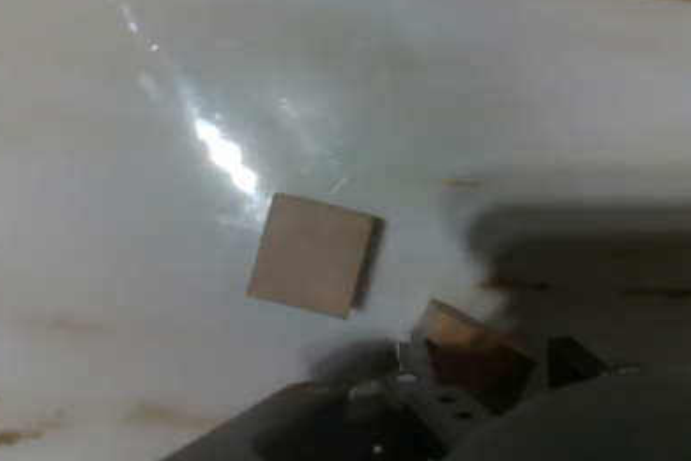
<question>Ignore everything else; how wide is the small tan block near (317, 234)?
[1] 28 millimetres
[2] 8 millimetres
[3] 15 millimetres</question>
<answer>1</answer>
